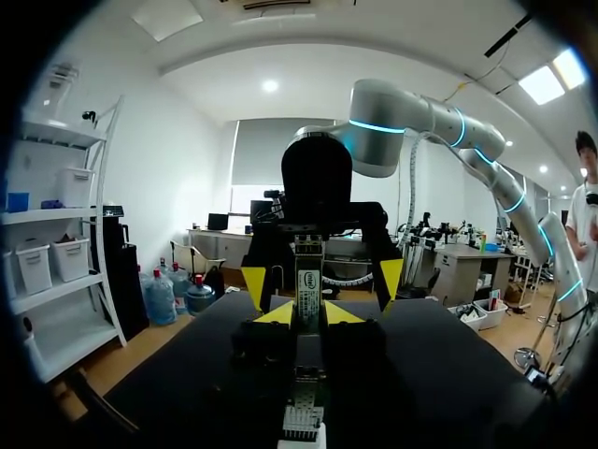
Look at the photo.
1. dist point (211, 79) to point (255, 212) (metres)? Round it. Number only.
1.9
2. What is the distance between point (256, 209) and point (430, 129), measured point to point (metres)? Round it. Number only.
2.6
3. What's the range from the camera to point (233, 105) (metres)? Round it. Number only.
2.3
